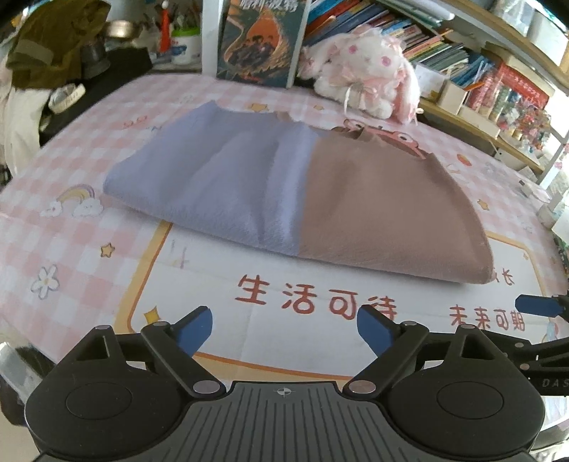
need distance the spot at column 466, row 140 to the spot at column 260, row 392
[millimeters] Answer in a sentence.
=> The spot at column 260, row 392 lies at a distance from the spot at column 466, row 140 of about 697 mm.
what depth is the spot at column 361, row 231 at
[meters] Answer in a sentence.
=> Measured from the camera, the spot at column 361, row 231 is 0.220 m away.
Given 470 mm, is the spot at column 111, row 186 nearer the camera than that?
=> yes
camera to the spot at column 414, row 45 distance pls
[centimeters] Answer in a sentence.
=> The distance from the camera to the spot at column 414, row 45 is 42.4 cm.
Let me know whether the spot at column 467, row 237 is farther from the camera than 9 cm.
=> yes
